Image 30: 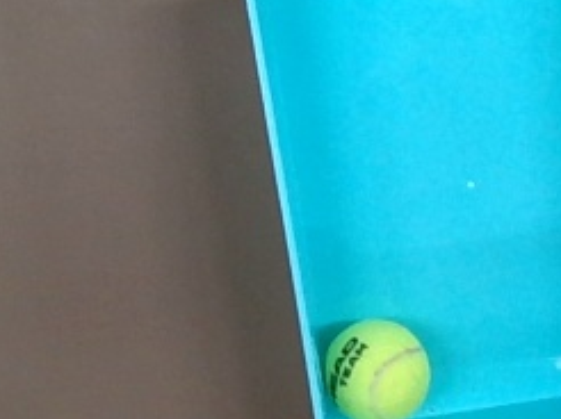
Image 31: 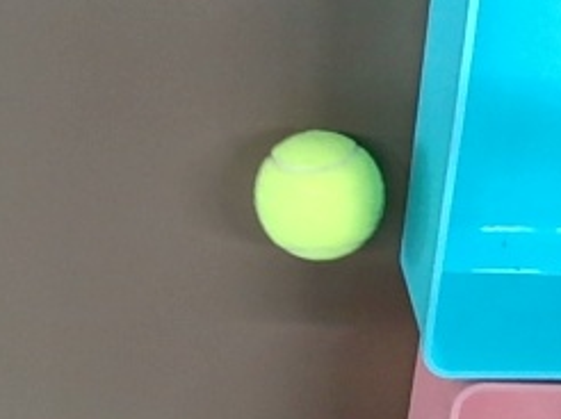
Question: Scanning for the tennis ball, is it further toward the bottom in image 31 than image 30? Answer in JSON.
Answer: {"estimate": "no"}

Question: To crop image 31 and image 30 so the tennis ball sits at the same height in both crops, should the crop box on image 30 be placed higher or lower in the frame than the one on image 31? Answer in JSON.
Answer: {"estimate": "lower"}

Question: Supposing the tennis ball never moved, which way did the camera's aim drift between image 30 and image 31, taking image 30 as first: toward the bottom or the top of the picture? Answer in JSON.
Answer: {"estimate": "the bottom"}

